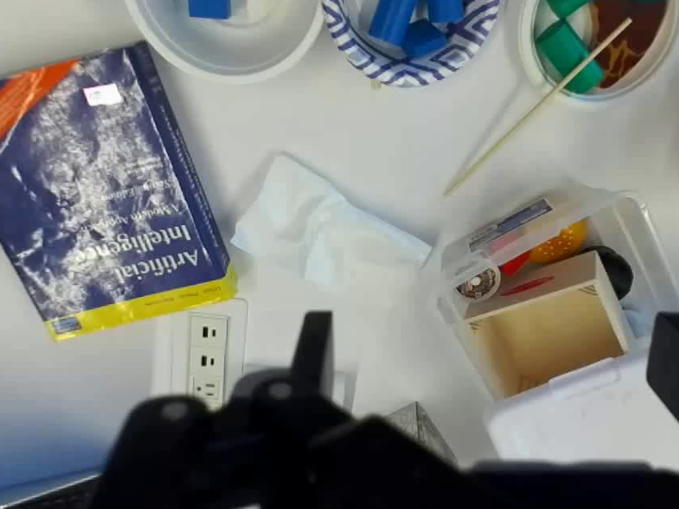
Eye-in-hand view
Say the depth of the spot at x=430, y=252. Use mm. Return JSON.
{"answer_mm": 618}
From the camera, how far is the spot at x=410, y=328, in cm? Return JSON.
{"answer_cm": 65.9}
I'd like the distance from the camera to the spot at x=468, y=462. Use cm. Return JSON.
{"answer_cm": 74.5}
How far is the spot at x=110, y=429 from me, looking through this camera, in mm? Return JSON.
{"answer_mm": 722}
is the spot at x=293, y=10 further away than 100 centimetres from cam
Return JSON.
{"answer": false}
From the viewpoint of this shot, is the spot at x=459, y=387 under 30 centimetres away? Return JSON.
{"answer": false}
